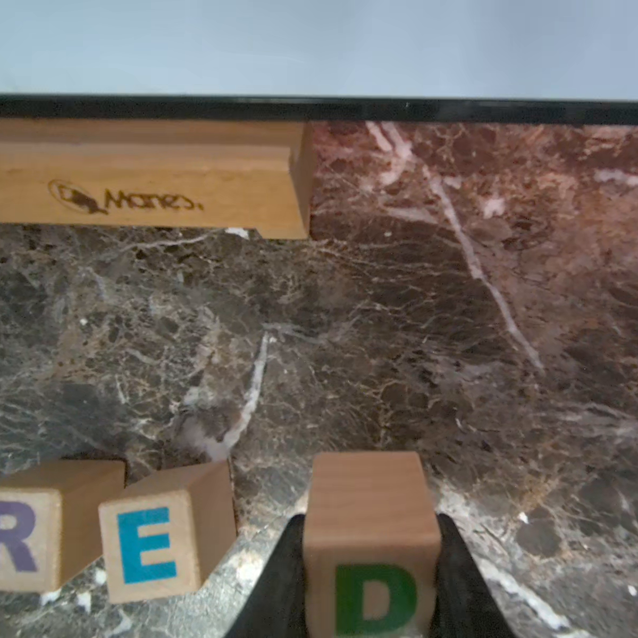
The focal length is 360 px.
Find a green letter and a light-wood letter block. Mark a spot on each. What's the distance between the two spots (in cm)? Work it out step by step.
Green letter: at (352, 574), depth ≈ 7.7 cm
Light-wood letter block: at (370, 546), depth ≈ 7.6 cm
Gap across the image ≈ 0.7 cm
Depth gap = 7.7 - 7.6 = 0.1 cm
Straight-line distance = sqrt(gap across the image^2 + depth gap^2) = sqrt(0.7^2 + 0.1^2) = 0.7 cm
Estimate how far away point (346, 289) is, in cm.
14.0
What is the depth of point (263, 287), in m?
0.141
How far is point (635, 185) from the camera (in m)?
0.138
